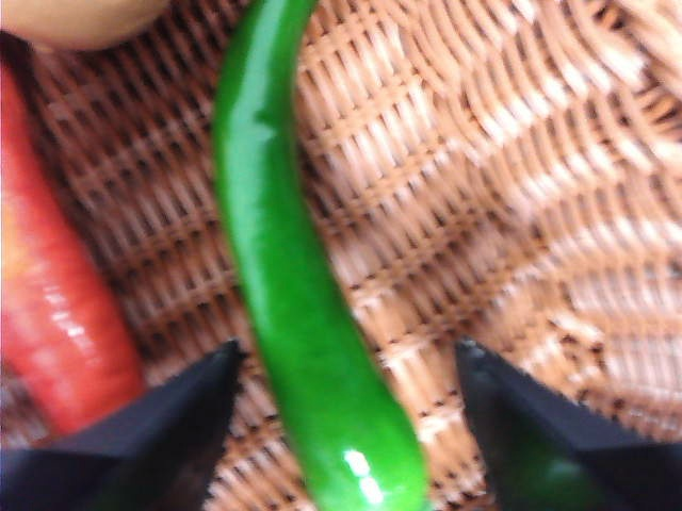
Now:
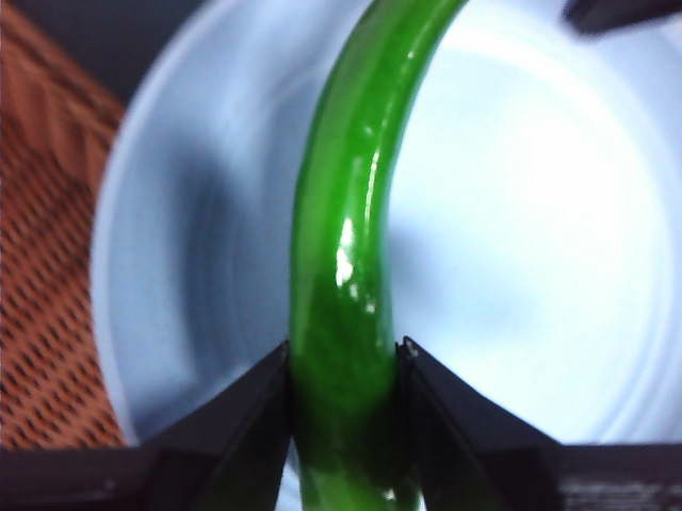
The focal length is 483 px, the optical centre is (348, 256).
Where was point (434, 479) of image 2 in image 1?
on the gripper
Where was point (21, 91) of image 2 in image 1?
out of view
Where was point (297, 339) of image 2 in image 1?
moved
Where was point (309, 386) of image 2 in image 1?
moved
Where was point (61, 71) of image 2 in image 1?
out of view
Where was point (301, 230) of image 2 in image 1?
moved
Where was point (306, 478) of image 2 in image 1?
moved
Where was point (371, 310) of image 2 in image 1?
moved
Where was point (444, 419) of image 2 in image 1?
on the gripper
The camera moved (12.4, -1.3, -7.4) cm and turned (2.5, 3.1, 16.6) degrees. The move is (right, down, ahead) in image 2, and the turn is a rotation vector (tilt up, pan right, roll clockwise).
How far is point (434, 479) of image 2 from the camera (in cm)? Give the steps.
Match in image 1: it moves with the camera, so can't triangulate
Depth ≈ 10.0 cm
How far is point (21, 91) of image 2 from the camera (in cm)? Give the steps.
Match in image 1: out of view, so can't triangulate
Depth ≈ 18.8 cm
